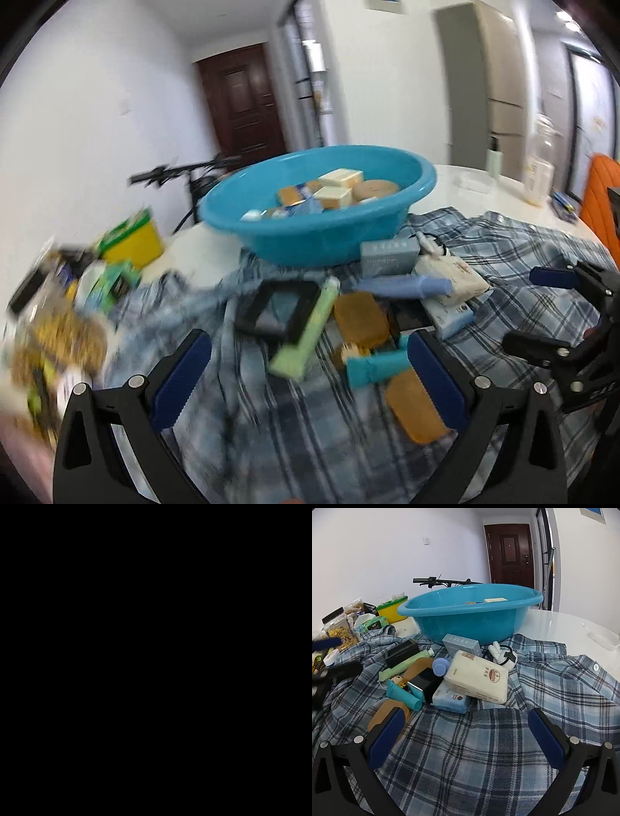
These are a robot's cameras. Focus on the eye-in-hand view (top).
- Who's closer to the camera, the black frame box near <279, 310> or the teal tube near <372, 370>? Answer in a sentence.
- The closer one is the teal tube.
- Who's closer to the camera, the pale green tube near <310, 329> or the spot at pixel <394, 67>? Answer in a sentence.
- The closer one is the pale green tube near <310, 329>.
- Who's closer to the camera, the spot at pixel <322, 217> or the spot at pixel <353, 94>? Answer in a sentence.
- The closer one is the spot at pixel <322, 217>.
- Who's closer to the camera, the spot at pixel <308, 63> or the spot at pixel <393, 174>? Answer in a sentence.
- The closer one is the spot at pixel <393, 174>.
